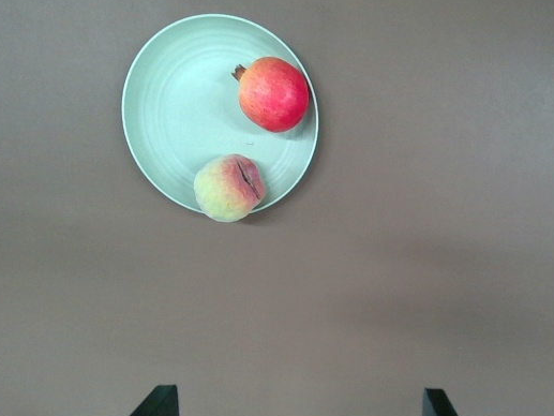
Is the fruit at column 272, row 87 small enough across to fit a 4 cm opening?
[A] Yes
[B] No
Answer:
[B] No
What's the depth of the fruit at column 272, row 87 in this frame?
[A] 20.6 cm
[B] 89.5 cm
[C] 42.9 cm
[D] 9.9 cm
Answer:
[C] 42.9 cm
